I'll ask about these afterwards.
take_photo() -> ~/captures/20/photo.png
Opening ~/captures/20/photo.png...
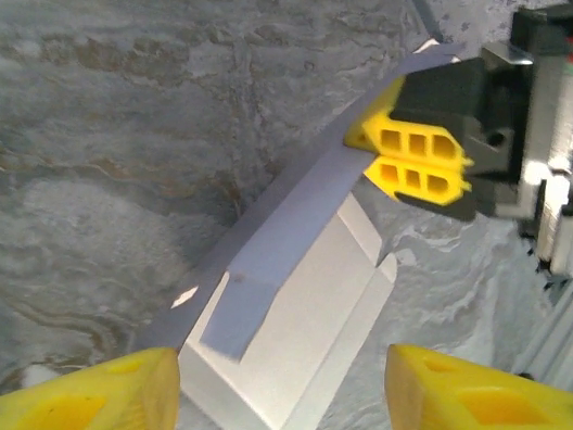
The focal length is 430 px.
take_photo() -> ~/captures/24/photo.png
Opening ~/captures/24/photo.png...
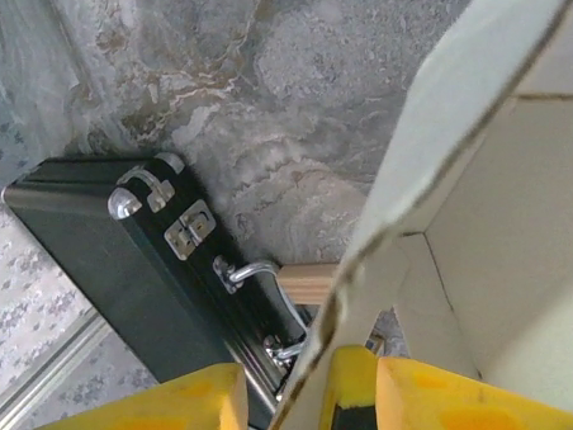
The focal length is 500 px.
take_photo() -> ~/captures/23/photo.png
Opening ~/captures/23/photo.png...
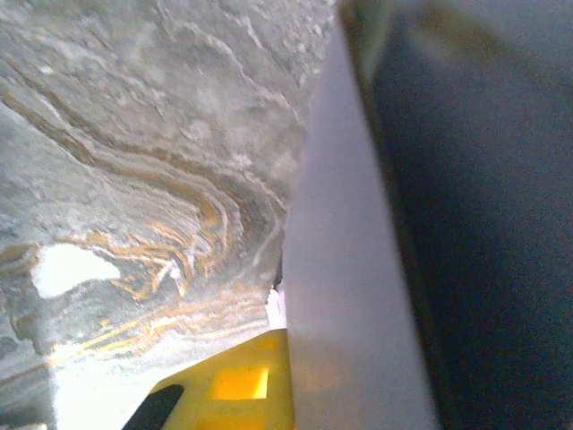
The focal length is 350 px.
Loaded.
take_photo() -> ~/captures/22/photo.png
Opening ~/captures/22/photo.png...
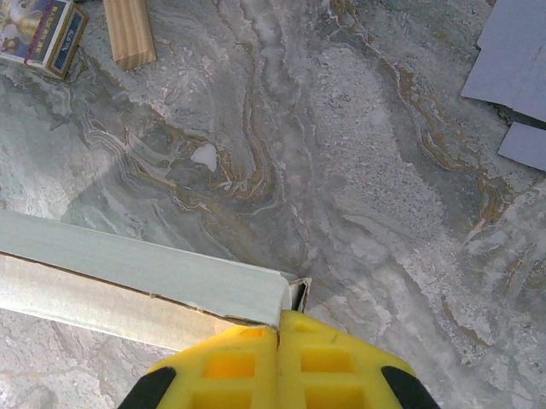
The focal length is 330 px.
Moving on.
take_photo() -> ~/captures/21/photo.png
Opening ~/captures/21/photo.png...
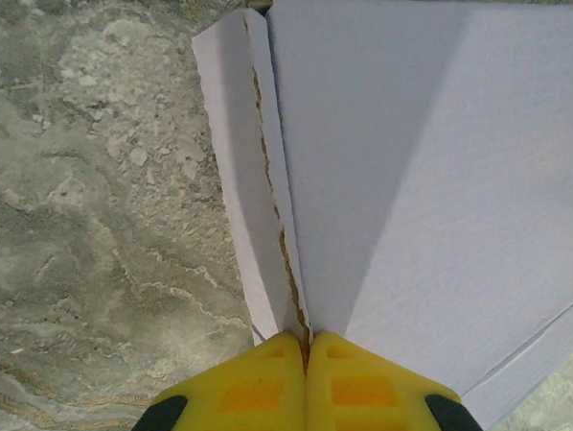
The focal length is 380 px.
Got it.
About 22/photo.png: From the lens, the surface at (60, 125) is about 0.268 m away.
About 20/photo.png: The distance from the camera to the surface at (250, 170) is 0.390 m.
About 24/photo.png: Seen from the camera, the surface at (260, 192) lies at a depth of 0.342 m.
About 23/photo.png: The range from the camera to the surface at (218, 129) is 0.095 m.
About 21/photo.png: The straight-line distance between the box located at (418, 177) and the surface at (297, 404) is 0.071 m.
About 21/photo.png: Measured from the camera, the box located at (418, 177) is 0.105 m away.
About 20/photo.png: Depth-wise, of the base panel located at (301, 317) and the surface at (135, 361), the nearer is the surface at (135, 361).
